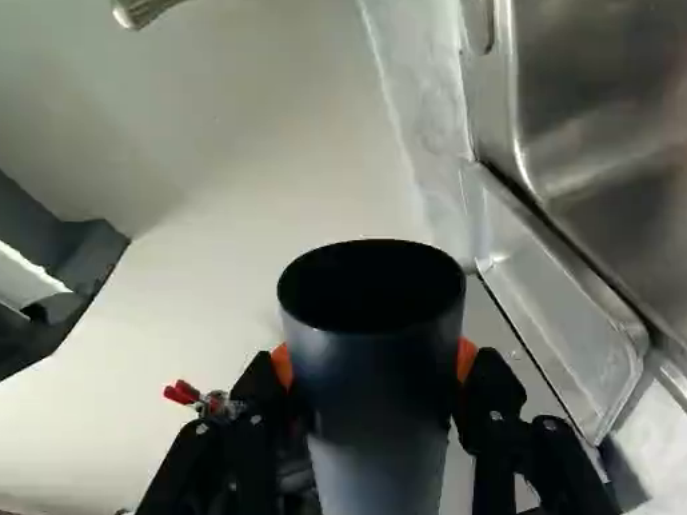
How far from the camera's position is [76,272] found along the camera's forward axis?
1.361 feet

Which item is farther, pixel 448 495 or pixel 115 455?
pixel 115 455

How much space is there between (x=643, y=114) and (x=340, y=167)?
0.34m

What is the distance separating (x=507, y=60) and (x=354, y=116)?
0.673 feet

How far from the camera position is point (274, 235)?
0.55 meters

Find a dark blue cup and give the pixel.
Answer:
[380, 446]

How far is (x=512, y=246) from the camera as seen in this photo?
1.405ft

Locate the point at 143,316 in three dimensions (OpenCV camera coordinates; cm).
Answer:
(-37.4, 11.4, 63.3)

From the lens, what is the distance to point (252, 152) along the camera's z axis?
460 mm

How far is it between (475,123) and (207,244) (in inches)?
17.23

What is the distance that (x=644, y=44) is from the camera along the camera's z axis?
0.24m

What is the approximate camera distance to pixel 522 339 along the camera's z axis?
0.44 m

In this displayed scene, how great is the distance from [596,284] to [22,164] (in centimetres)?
65.7

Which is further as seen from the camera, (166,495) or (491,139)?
(491,139)

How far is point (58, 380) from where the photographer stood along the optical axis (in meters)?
0.73

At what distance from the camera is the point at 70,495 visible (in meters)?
1.15

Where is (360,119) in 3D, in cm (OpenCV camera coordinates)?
(2.4, -18.3, 44.2)

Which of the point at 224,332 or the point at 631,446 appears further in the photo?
the point at 224,332
